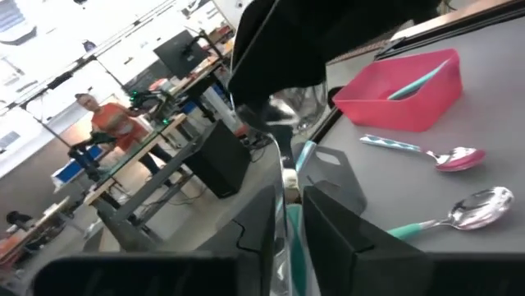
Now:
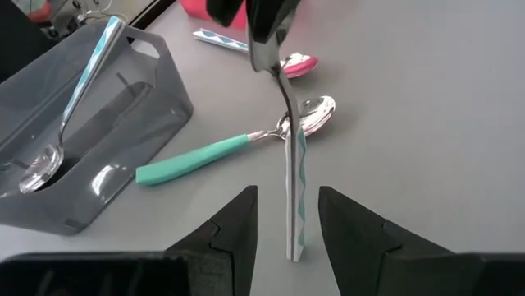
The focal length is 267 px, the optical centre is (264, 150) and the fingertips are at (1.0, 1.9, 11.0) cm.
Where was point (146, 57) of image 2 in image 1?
[328, 164]
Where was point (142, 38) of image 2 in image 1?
[326, 151]
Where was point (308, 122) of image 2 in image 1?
[481, 213]
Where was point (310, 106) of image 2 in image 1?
[481, 198]
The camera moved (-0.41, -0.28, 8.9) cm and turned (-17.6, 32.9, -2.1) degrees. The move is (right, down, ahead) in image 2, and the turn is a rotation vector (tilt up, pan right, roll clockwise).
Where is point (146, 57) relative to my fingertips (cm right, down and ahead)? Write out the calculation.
In image 1: (328, 164)
Lens distortion: small, but the parallax is too slight for a reliable depth
Estimated depth ≈ 29.4 cm
Right of the camera ≈ -13.2 cm
Down from the camera ≈ -10.3 cm
Offset = (right, down, depth) − fingertips = (-13.2, -10.3, 29.4) − (1.0, 1.9, 11.0) = (-14.2, -12.2, 18.4) cm
Would closing now pinch that exact spot? no
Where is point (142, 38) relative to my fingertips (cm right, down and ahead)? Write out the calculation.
In image 1: (326, 151)
Lens distortion: small, but the parallax is too slight for a reliable depth
Estimated depth ≈ 26.3 cm
Right of the camera ≈ -12.2 cm
Down from the camera ≈ -11.2 cm
Offset = (right, down, depth) − fingertips = (-12.2, -11.2, 26.3) − (1.0, 1.9, 11.0) = (-13.2, -13.1, 15.3) cm
Would closing now pinch that exact spot? no
